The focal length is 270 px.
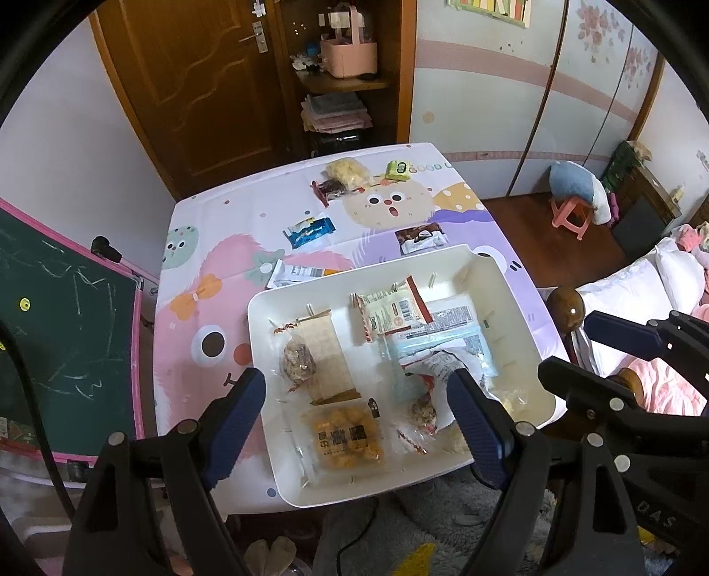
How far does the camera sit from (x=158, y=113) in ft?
3.008

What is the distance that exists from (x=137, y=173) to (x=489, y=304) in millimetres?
1623

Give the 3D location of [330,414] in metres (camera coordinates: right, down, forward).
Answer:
(-0.025, 0.132, 0.296)

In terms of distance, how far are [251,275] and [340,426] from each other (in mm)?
281

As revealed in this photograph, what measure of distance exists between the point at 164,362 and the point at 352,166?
50.8cm

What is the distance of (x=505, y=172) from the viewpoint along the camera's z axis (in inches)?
48.34

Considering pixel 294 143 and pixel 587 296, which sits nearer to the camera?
pixel 587 296

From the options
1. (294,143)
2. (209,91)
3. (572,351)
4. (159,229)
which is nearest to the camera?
(572,351)

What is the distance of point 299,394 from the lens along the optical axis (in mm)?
332

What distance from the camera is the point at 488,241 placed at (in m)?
0.440

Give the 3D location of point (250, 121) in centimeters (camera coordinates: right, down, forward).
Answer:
(-57.4, -100.3, 120.9)

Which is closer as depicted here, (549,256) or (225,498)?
(225,498)

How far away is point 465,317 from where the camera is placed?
0.346m

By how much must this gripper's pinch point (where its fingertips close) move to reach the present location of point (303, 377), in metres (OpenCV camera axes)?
(-0.059, 0.058, 0.186)

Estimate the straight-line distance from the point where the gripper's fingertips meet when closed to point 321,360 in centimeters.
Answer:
22.8

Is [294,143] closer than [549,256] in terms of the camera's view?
No

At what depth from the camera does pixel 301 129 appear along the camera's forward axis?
1.312 m

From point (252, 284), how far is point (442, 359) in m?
0.310

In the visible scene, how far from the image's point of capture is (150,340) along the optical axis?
88.3 centimetres

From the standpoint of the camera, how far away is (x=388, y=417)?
1.017ft

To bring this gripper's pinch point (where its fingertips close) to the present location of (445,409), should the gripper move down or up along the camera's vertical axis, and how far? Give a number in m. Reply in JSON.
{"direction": "down", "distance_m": 0.075}

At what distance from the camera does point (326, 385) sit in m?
0.335

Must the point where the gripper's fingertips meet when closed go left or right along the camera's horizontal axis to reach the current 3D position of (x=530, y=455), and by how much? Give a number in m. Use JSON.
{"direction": "right", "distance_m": 0.052}

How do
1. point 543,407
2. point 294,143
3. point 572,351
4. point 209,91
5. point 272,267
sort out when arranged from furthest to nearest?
1. point 294,143
2. point 209,91
3. point 572,351
4. point 272,267
5. point 543,407

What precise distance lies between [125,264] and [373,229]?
67.6 cm

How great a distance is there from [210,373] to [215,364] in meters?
0.016

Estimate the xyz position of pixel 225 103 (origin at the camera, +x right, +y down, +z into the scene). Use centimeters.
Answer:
(-67.6, -105.3, 105.1)
